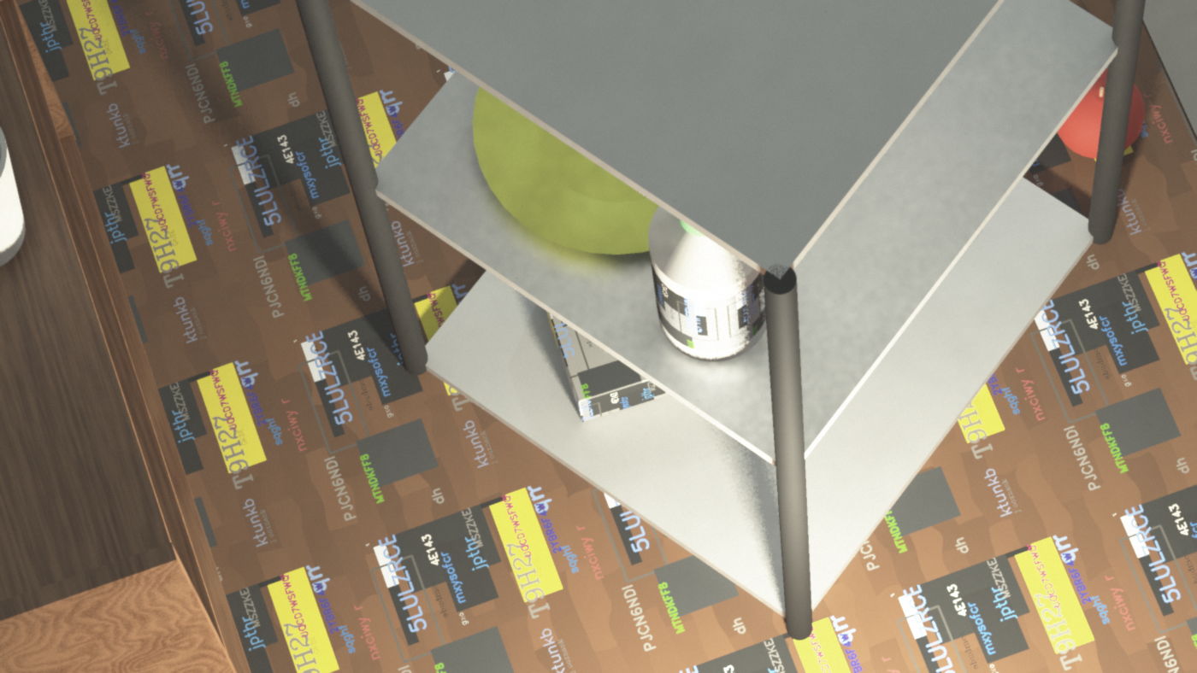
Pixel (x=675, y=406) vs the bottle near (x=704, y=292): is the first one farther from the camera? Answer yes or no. yes
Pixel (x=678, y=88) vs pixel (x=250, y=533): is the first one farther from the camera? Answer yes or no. no
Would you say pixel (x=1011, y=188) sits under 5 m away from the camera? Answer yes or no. yes
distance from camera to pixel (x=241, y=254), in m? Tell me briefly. It's about 2.72 m away.
